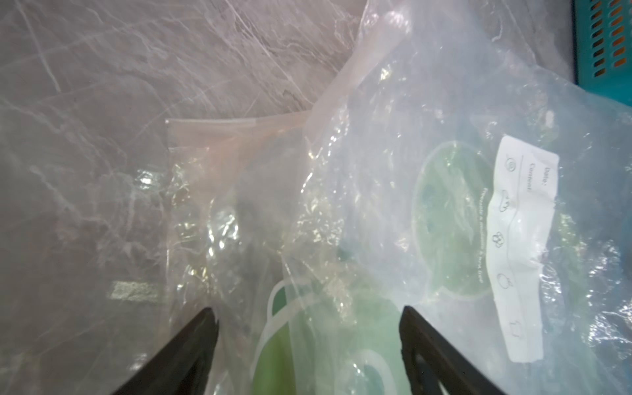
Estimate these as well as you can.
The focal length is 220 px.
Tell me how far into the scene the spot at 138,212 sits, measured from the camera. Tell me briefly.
The spot at 138,212 is at a depth of 11.3 centimetres.
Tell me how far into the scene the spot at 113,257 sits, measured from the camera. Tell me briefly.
The spot at 113,257 is at a depth of 10.8 centimetres.
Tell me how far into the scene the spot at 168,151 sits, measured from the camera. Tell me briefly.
The spot at 168,151 is at a depth of 11.9 centimetres.
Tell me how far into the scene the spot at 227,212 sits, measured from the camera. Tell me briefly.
The spot at 227,212 is at a depth of 12.5 centimetres.
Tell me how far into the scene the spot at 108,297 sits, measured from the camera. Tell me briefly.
The spot at 108,297 is at a depth of 10.6 centimetres.
